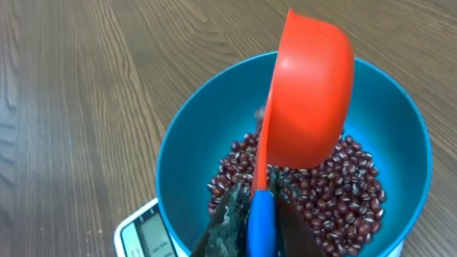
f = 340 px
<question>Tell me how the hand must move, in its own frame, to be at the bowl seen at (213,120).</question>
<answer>Left 4.4 centimetres, down 6.8 centimetres, forward 16.3 centimetres.</answer>
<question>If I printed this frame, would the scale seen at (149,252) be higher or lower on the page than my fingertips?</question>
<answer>Lower.</answer>
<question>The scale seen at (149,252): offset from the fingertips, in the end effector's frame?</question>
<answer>Left 9.4 centimetres, down 16.0 centimetres, forward 11.4 centimetres.</answer>
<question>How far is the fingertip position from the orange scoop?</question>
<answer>Approx. 4.7 centimetres.</answer>
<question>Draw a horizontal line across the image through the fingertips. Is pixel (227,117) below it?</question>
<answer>No.</answer>
